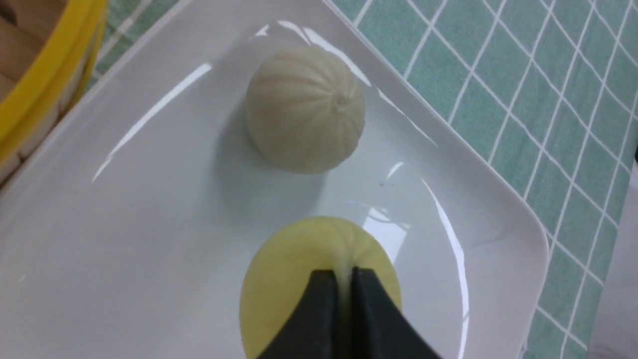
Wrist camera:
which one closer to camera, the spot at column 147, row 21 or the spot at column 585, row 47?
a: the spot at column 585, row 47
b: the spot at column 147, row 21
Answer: b
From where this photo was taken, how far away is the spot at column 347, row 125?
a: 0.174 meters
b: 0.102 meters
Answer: a
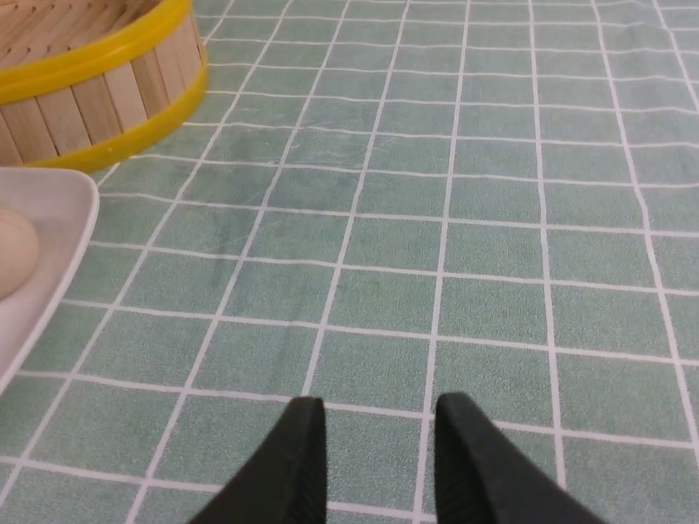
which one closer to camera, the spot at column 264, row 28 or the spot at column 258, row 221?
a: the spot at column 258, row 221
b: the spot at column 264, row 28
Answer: a
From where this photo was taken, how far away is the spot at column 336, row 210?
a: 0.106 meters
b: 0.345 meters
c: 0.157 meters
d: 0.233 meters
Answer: b
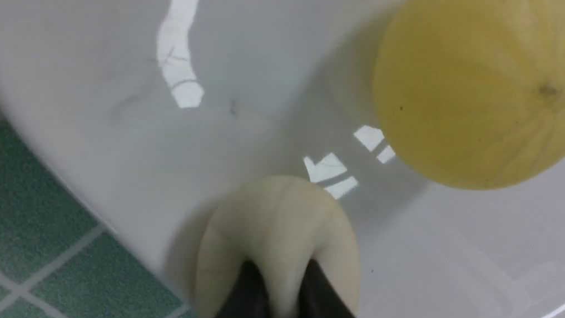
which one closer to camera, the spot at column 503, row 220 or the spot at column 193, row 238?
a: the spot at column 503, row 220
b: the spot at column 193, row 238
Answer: b
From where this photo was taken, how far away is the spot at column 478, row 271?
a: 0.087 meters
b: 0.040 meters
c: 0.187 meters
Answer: c
